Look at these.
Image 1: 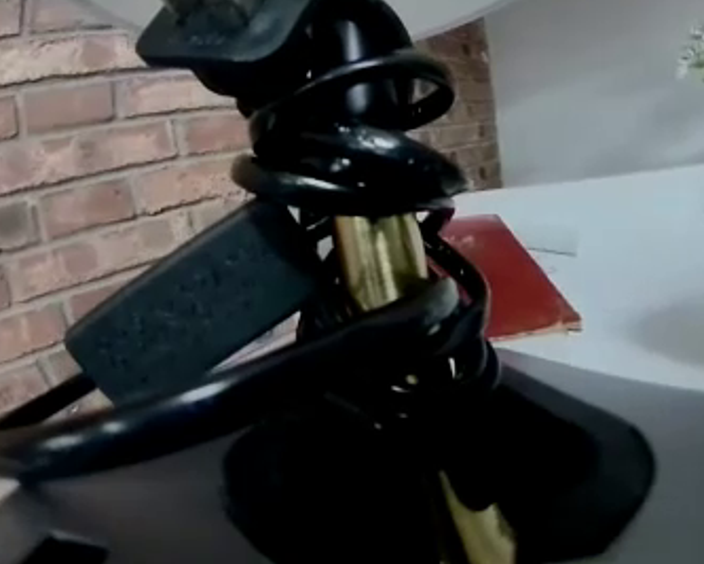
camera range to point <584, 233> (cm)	35
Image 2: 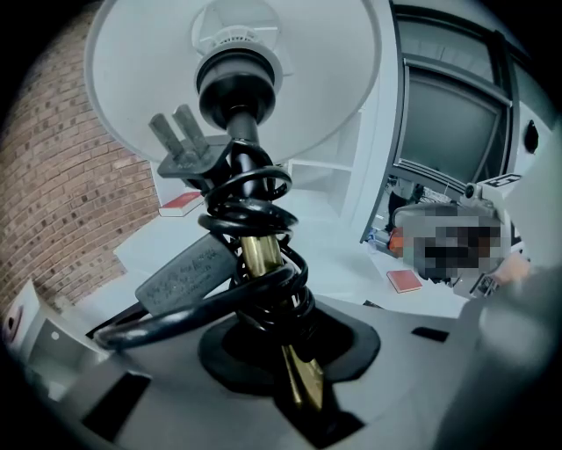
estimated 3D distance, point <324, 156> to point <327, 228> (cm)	43
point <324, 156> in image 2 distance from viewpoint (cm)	68
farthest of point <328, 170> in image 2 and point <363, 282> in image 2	point <328, 170> in image 2
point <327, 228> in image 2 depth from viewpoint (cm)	55
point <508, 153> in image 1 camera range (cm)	81
